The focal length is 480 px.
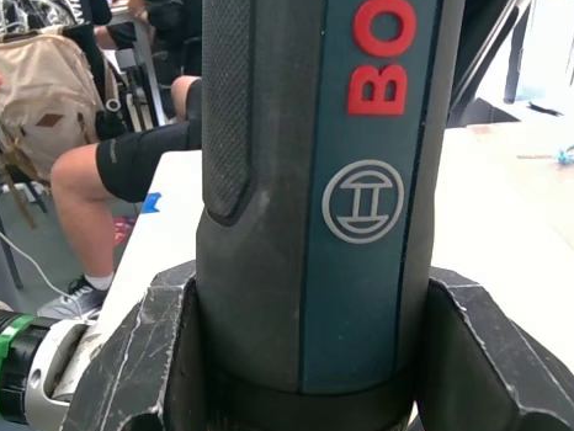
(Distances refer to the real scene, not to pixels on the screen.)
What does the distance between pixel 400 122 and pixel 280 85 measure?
16mm

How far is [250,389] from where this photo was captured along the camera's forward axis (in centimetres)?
7.5

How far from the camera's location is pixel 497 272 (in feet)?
1.280

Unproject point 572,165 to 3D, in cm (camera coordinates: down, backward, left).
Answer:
(-5.4, -53.5, -31.1)

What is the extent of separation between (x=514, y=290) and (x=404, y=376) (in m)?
0.331

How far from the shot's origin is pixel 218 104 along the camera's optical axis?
6.6 centimetres

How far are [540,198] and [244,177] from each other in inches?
19.22

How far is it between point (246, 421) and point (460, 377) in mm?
34

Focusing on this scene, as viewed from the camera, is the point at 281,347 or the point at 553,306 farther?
the point at 553,306

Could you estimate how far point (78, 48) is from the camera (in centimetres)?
122.1

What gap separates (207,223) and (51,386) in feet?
0.678

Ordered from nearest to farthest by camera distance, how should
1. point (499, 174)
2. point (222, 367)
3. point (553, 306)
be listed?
point (222, 367) < point (553, 306) < point (499, 174)

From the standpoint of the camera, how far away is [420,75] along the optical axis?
0.202ft

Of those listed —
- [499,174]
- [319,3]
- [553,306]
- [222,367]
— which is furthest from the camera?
[499,174]

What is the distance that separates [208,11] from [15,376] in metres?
0.230

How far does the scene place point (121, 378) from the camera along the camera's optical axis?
0.060 meters

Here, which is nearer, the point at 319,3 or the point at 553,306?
the point at 319,3

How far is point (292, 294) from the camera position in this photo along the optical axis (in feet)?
0.220

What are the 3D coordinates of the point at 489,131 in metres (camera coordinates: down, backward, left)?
(-0.107, -0.620, -0.257)

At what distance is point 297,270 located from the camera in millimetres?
66

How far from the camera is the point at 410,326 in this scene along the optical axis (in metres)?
0.075

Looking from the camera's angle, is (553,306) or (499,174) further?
(499,174)

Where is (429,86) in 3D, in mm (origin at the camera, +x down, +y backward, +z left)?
(-16, -62, -18)
